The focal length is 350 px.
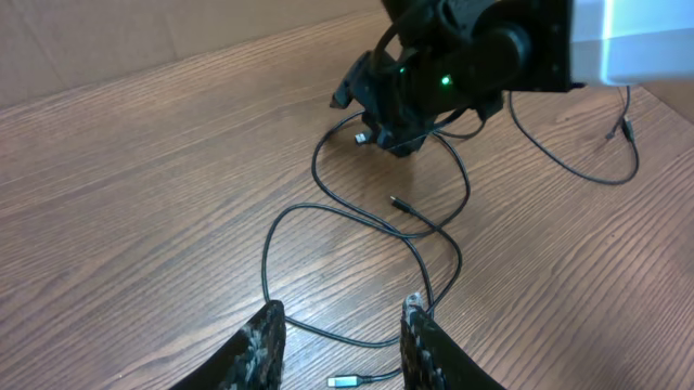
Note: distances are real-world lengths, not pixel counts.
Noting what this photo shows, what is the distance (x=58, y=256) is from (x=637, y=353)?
2.115 ft

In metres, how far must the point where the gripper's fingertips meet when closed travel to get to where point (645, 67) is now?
0.21

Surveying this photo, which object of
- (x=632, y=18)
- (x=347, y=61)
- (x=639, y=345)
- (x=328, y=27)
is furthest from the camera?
(x=328, y=27)

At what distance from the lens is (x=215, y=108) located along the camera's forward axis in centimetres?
49.2

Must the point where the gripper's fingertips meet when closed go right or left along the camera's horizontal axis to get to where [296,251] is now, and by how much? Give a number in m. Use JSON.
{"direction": "left", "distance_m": 0.058}

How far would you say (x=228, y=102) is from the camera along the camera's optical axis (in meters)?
0.50

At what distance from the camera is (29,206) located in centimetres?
38.2

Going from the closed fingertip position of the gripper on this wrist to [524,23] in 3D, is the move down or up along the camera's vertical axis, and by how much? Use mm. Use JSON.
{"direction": "up", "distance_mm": 139}

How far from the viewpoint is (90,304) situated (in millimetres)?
342

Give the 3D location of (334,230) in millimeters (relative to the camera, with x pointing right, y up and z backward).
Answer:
(-17, -41, -423)

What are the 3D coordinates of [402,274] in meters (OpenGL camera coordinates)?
(0.063, -0.091, -0.407)

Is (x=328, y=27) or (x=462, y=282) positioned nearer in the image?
(x=462, y=282)

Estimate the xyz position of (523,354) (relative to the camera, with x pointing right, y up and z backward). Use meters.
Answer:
(0.191, -0.174, -0.381)

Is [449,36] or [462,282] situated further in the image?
[462,282]

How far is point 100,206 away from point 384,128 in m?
0.33

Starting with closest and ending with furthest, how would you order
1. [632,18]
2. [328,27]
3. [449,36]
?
[632,18], [449,36], [328,27]

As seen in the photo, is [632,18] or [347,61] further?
[347,61]

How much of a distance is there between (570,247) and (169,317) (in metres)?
0.49

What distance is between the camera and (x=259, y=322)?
77 millimetres

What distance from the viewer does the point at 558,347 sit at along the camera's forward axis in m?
0.39

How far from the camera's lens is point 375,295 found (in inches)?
15.34

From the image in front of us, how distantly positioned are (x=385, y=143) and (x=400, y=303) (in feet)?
0.58

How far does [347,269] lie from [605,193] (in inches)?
16.23

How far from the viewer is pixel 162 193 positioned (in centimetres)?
41.4

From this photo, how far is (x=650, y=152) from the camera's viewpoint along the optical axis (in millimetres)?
585

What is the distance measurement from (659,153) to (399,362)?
578mm

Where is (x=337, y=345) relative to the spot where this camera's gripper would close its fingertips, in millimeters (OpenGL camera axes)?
(-10, -118, -262)
